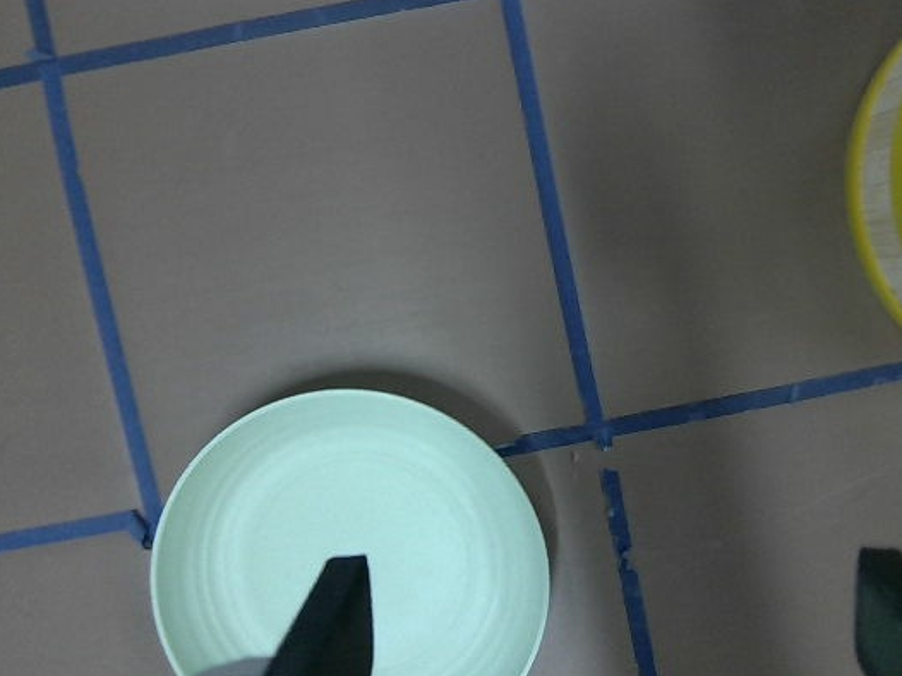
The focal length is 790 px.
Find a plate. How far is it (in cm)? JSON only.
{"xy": [326, 474], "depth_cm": 42.2}
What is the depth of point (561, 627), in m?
0.433
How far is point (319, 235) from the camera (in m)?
0.421
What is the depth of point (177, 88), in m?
0.417
